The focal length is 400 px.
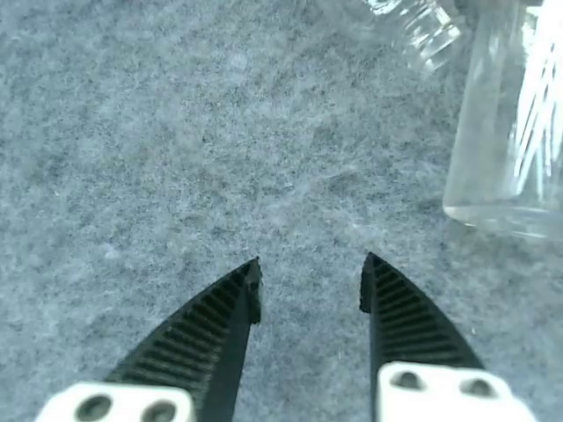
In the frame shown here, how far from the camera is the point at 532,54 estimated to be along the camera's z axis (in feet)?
0.427

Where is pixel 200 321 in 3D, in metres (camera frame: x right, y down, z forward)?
(-0.020, 0.027, 0.096)

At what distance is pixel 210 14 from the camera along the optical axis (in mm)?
151

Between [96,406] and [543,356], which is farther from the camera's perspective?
[543,356]

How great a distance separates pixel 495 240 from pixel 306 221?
61 mm

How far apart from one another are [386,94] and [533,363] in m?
0.098

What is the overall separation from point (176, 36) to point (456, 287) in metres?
0.135

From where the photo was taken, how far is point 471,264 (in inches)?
5.04

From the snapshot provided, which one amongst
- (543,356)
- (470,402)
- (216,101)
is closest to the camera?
(470,402)

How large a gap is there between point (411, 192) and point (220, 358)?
0.272ft

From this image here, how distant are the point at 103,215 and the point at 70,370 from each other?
58mm

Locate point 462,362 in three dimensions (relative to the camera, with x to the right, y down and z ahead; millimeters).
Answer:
(37, 31, 81)

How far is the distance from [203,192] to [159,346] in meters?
0.068

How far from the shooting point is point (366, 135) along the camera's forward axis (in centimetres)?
13.7

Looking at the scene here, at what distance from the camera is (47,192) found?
156mm

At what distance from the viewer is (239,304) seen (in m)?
0.107

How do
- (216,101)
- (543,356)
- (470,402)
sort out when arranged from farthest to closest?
(216,101) → (543,356) → (470,402)

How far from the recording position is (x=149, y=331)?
0.473ft

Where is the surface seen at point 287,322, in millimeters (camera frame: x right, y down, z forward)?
(2, 38, 136)

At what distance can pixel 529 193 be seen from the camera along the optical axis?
0.127 m

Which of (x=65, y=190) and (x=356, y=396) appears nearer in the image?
(x=356, y=396)

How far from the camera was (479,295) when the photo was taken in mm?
127

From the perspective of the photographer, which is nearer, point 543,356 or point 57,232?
point 543,356
